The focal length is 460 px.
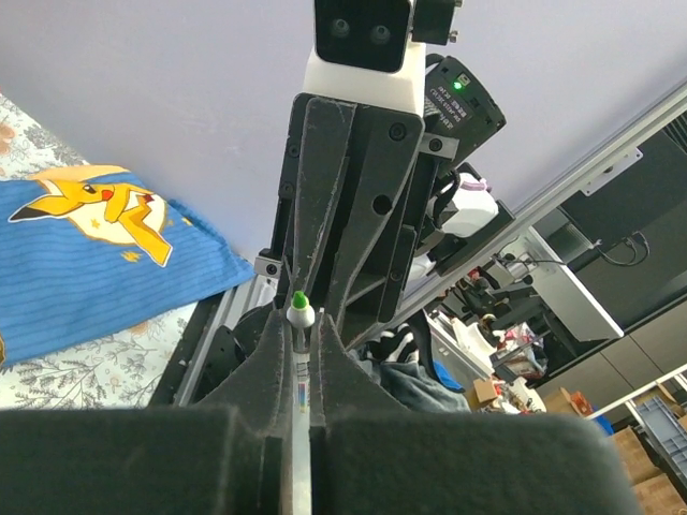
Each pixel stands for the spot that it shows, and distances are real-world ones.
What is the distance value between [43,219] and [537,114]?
28.73 inches

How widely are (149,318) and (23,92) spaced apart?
46.3 centimetres

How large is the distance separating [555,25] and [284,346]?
0.762 m

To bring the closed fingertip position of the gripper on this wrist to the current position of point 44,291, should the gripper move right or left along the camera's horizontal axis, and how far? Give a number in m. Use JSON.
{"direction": "left", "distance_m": 0.307}

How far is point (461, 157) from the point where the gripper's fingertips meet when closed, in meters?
0.184

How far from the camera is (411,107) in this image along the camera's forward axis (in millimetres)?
216

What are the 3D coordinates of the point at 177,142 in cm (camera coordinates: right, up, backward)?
(-28.3, 19.6, -76.7)

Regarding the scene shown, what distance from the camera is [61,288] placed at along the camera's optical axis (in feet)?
1.609

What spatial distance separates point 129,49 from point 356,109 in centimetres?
65.1

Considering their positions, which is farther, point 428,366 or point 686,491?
point 686,491

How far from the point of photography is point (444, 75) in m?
0.279

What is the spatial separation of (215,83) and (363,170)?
62.0 cm

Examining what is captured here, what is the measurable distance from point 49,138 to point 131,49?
0.613 feet

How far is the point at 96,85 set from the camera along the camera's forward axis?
719 mm

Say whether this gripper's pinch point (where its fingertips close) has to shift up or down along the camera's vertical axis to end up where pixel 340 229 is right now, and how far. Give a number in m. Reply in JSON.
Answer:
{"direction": "up", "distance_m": 0.032}

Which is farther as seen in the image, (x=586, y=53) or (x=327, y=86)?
(x=586, y=53)

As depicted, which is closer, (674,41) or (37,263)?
(37,263)

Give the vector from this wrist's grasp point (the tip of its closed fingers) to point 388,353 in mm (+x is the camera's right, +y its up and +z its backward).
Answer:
(96, -165, -747)

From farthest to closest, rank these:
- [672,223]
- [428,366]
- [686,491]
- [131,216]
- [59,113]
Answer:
1. [672,223]
2. [686,491]
3. [428,366]
4. [59,113]
5. [131,216]

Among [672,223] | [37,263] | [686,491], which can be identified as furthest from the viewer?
[672,223]

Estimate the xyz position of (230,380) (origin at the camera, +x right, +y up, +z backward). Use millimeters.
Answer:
(-22, -23, -87)

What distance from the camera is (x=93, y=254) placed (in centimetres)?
57.1

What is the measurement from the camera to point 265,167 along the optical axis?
2.606 feet

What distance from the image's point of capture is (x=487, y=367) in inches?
57.48

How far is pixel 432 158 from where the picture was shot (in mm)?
224

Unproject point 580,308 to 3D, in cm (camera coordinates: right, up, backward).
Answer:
(52.2, -11.3, -105.3)

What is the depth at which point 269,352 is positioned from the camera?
104mm
